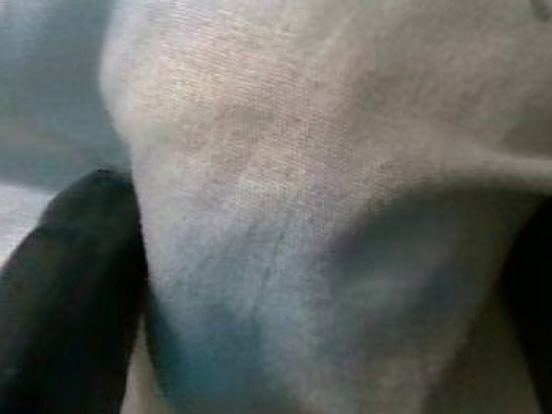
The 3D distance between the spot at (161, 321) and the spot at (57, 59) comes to 36 mm.
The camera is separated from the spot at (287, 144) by 67 mm.
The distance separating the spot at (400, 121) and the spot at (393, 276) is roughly 17 mm.
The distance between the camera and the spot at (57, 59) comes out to 83 mm.
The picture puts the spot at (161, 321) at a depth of 79 mm.
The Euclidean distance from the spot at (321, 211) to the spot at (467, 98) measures 20 mm.
